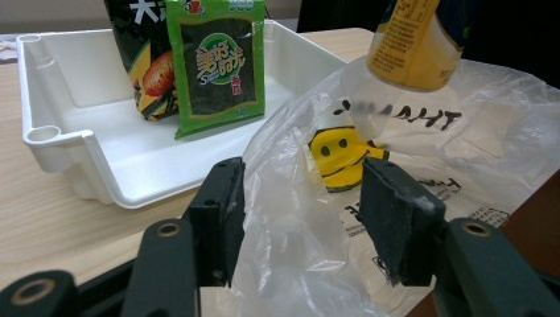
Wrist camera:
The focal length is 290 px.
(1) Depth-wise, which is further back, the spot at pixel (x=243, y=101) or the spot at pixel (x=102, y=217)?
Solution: The spot at pixel (x=243, y=101).
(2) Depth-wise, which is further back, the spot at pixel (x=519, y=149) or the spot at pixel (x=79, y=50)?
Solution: The spot at pixel (x=79, y=50).
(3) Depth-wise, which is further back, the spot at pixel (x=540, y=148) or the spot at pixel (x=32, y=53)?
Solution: The spot at pixel (x=32, y=53).
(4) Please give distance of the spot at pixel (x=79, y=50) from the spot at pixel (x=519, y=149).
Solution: Approximately 17.6 inches.
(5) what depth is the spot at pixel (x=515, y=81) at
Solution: Approximately 10.2 inches.
